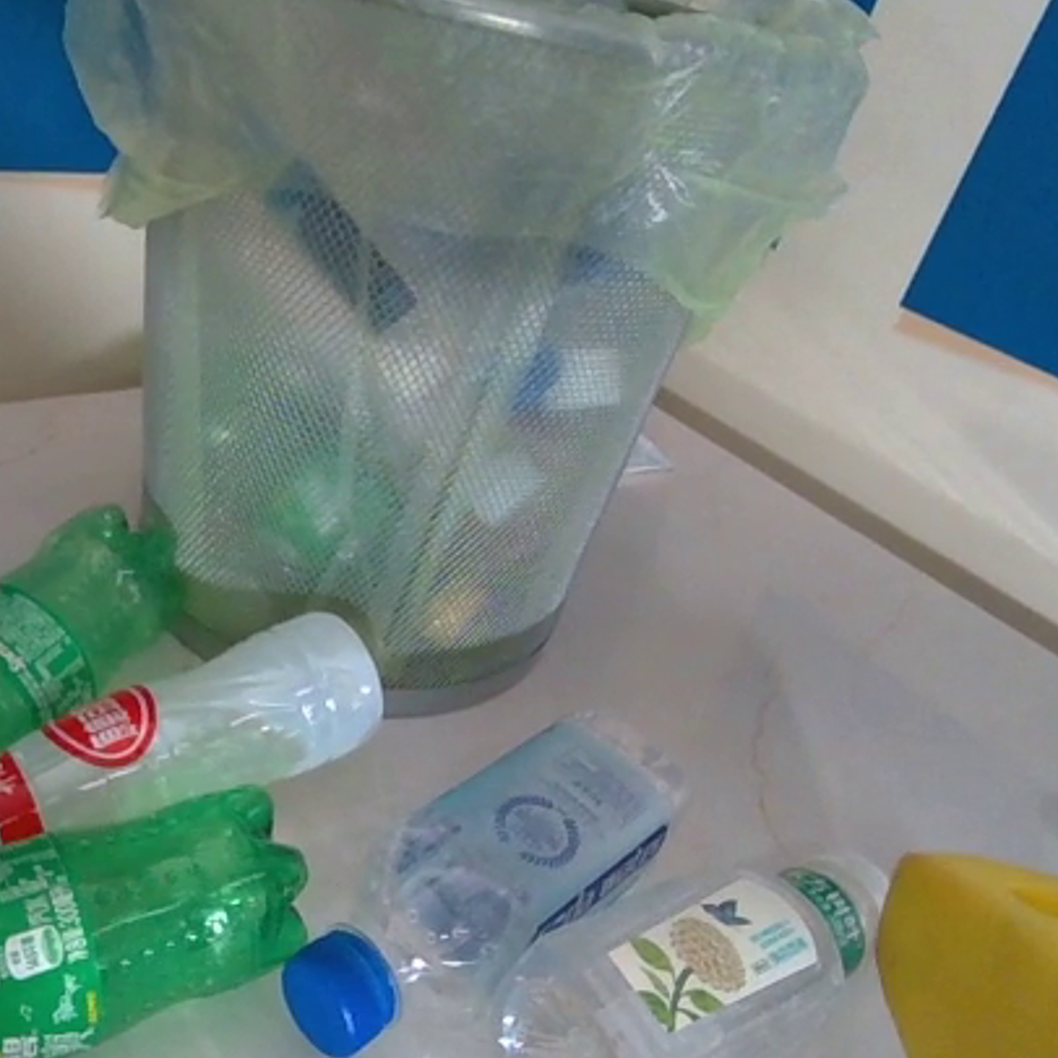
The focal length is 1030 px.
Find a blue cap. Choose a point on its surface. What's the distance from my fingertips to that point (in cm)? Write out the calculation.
Where the fingertips would meet: pixel (396, 911), depth ≈ 9.4 cm
Blue cap: pixel (340, 986), depth ≈ 28.8 cm
Forward = object depth − fingertip depth = 28.8 − 9.4 = 19.4 cm
Right of the fingertips ≈ -1.3 cm
Down from the fingertips ≈ 9.4 cm
Total distance = √(forward² + right² + down²) = √(19.4² + (-1.3)² + 9.4²) = 21.6 cm
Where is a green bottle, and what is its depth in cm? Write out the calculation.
Position in the image: (61, 936)
Opposite edges: (59, 834), (116, 1032)
Span in pixels = √((116 − 59)² + (1032 − 834)²) = 206 px
Real span ≈ 5.5 cm
Depth = focal length × real span / span in pixels = 1030 × 5.5 / 206 = 27.5 cm
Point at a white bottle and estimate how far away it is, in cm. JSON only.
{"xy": [647, 1012], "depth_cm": 27.5}
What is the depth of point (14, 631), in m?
0.362
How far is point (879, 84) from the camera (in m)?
0.705
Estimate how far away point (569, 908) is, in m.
0.321
